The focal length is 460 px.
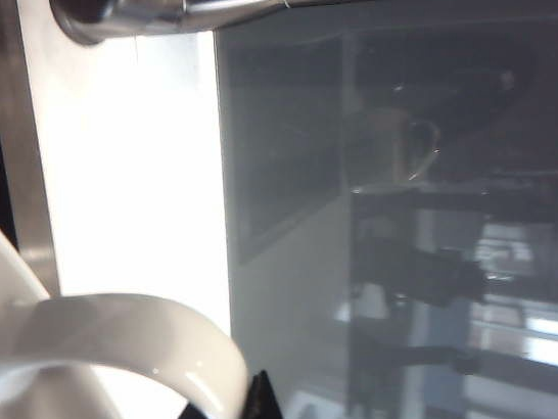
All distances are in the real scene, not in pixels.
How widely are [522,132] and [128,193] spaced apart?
272 mm

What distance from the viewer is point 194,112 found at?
34.9cm

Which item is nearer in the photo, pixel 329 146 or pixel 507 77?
pixel 507 77

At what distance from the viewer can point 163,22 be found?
25.5cm

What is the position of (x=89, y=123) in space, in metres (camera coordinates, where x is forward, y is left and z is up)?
(0.310, 0.125, 0.057)

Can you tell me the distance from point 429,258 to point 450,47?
0.466 feet

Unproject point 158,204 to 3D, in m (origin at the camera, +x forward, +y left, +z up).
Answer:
(0.381, 0.098, 0.004)

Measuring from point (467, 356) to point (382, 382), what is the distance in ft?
0.234

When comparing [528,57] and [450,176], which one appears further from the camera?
[450,176]

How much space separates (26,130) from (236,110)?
0.147 metres

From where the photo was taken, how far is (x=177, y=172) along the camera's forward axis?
0.368 m

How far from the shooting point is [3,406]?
81 mm

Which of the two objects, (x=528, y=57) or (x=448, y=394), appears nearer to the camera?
(x=528, y=57)

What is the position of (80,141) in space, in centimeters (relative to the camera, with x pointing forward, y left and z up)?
(30.3, 12.9, 4.4)

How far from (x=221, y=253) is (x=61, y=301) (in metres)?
0.305

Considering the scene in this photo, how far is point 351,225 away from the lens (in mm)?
347

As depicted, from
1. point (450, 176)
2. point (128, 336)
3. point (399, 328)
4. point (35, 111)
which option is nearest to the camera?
point (128, 336)

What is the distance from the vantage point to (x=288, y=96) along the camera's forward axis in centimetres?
33.5

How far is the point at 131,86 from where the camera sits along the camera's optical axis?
0.345 metres

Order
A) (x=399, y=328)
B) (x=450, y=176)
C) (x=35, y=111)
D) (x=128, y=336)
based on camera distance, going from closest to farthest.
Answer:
(x=128, y=336)
(x=35, y=111)
(x=450, y=176)
(x=399, y=328)

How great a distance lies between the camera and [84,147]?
1.008 ft

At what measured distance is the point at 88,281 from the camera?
319 millimetres

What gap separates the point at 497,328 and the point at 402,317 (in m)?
0.066
